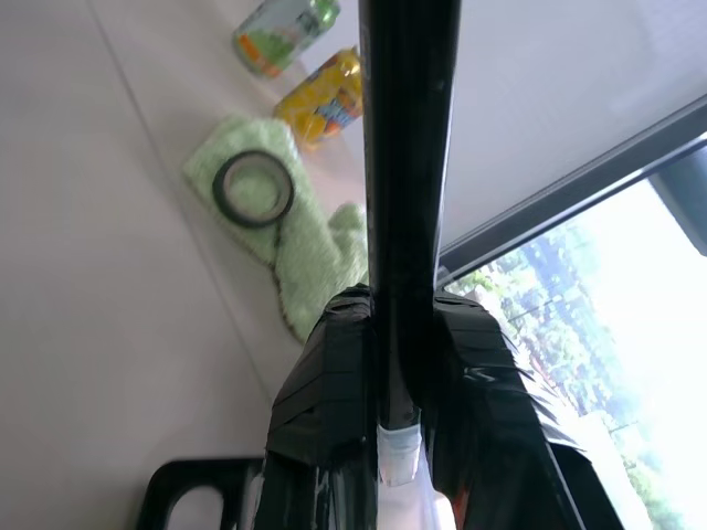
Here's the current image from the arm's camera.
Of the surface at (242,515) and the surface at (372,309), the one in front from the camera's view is the surface at (372,309).
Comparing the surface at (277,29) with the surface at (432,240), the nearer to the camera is the surface at (432,240).
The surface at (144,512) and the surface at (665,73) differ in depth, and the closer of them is the surface at (144,512).
